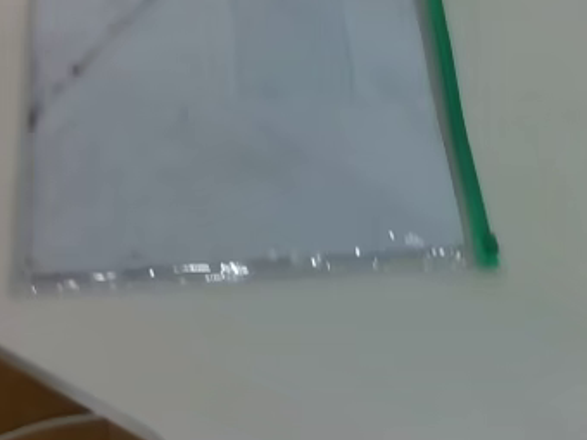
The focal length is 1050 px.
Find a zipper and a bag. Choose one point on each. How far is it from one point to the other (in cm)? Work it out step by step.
Zipper: at (441, 69), depth ~ 60.3 cm
Bag: at (233, 69), depth ~ 58.5 cm
Gap across the image ~ 11.6 cm
Depth gap = 60.3 - 58.5 = 1.8 cm
Total distance = sqrt(gap across the image**2 + depth gap**2) = sqrt(11.6**2 + 1.8**2) = 11.7 cm
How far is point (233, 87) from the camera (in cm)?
57.9
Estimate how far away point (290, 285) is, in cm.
52.1
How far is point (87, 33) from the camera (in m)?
0.586
